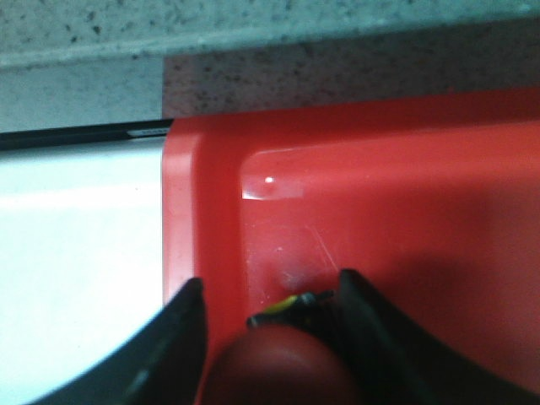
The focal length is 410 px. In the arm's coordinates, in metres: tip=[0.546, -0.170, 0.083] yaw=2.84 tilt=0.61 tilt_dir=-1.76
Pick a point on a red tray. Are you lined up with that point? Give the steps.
Red tray: pixel (413, 193)
Spot straight below the gripper: (278, 306)
Offset right in the image ≈ 0.052 m
Offset up in the image ≈ 0.044 m
Image right, in the arm's axes = (cos(yaw), sin(yaw)) = (cos(2.84), sin(2.84)) = (-0.955, 0.297)
Image up, in the arm's axes = (-sin(yaw), cos(yaw)) = (-0.297, -0.955)
Move = offset right × image right + offset up × image up = 0.052 × (-0.955, 0.297) + 0.044 × (-0.297, -0.955) = (-0.063, -0.027) m
New position = tip + move = (0.546, -0.170) + (-0.063, -0.027) = (0.483, -0.197) m
Length of the move = √((-0.063)² + (-0.027)²) = 0.069 m
Lined up (within 0.02 m)? 0.069 ≥ 0.02, so no
